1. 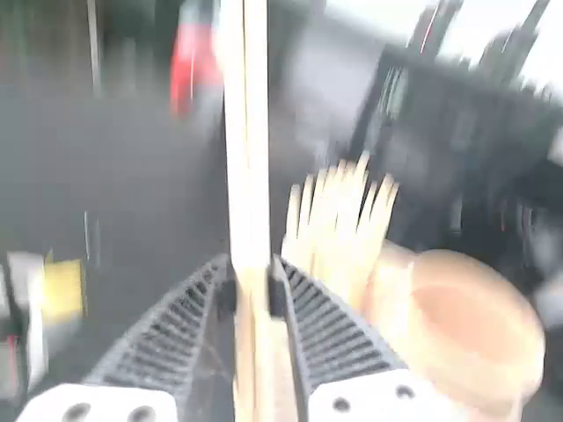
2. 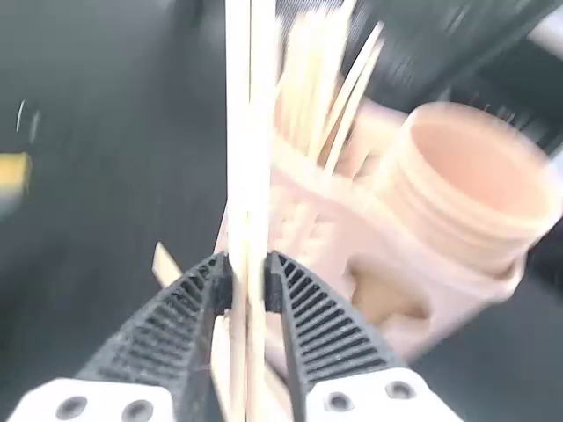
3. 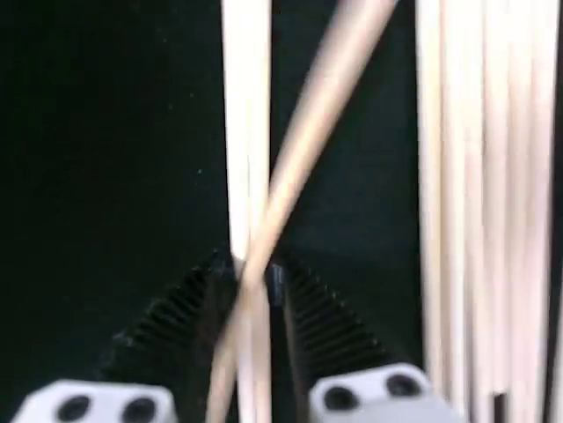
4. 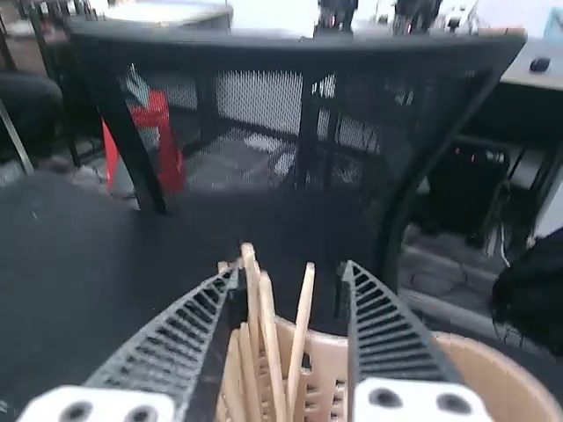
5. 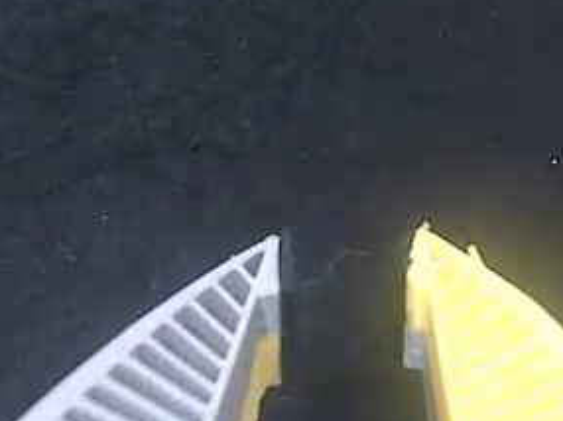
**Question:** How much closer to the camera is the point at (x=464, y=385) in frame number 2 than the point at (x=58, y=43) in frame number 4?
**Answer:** 147.0 centimeters

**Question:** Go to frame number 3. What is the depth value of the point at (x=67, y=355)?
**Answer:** 13.3 centimeters

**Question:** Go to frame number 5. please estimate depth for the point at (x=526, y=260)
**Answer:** 20.7 centimeters

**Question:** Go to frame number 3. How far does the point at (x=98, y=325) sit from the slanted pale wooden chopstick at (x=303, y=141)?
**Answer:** 8.8 centimeters

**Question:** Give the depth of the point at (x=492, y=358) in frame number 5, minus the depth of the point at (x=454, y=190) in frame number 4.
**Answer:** -149.3 centimeters

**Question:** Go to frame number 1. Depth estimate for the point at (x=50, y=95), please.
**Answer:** 53.7 centimeters

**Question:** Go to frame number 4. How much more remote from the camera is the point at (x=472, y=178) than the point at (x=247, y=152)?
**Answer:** 108.6 centimeters

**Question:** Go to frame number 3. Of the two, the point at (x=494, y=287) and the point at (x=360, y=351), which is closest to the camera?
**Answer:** the point at (x=360, y=351)

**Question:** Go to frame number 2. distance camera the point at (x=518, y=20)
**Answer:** 47.7 centimeters

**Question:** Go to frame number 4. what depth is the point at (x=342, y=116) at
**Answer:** 43.5 centimeters

